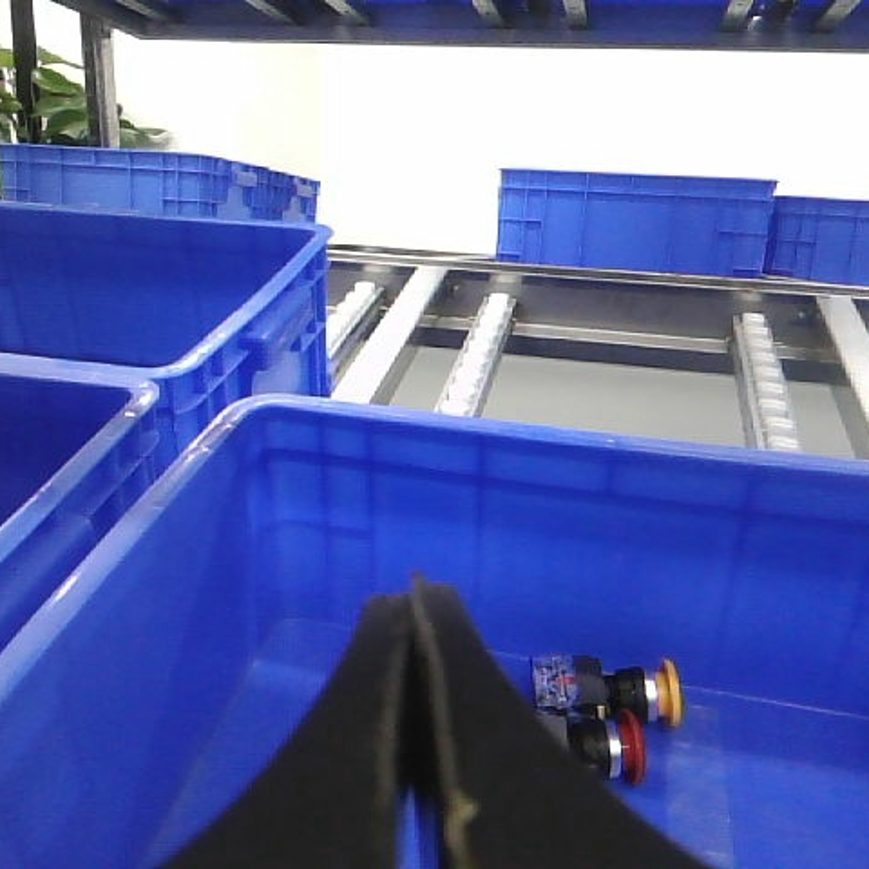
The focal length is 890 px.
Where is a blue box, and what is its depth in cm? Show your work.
Pixel: (563, 218)
Endpoints: (500, 214), (768, 229)
Apparent size = sqrt((768 - 500)^2 + (229 - 214)^2) = 268 px
Actual size ≈ 41.1 cm
Distance = focal length * actual size / apparent size = 890 * 41.1 / 268 = 136.5 cm
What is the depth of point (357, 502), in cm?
52.1
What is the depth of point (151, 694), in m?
0.421
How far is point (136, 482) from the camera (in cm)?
51.0
